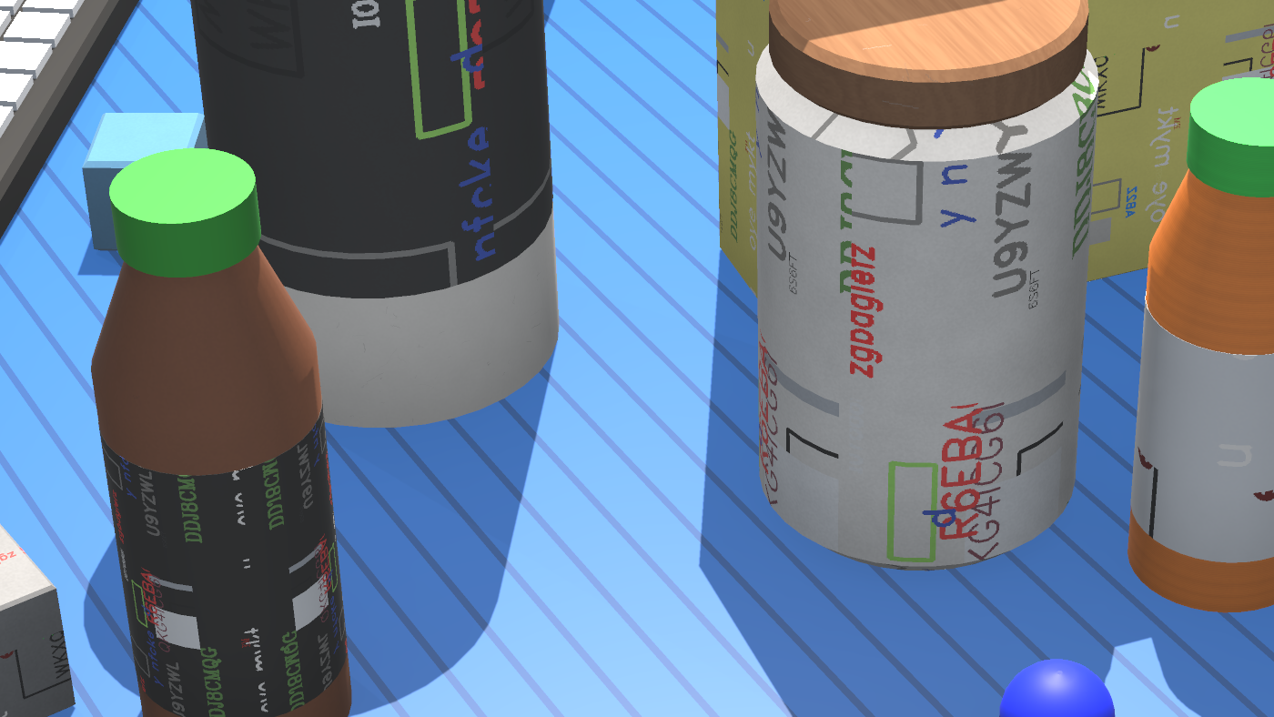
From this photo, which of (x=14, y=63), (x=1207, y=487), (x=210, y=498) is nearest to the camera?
(x=210, y=498)

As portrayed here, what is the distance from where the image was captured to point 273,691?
717 millimetres

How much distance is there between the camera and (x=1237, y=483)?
0.74 meters

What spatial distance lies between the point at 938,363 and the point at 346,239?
0.519 feet

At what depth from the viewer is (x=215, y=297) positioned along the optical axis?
0.67 meters

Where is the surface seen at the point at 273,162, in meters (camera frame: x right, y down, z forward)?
(-0.090, -0.048, 0.799)

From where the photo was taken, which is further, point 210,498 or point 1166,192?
point 1166,192

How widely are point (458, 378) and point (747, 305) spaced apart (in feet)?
0.30

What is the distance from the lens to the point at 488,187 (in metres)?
0.81

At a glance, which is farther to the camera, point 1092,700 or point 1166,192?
point 1166,192

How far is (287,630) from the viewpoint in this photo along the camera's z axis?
2.329ft

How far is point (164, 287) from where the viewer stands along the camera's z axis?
66.7 centimetres

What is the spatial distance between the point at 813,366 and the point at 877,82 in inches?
3.13

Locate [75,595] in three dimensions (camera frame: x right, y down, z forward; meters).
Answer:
(-0.135, 0.057, 0.783)

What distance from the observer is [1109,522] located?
79.5 centimetres

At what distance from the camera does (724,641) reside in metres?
0.76
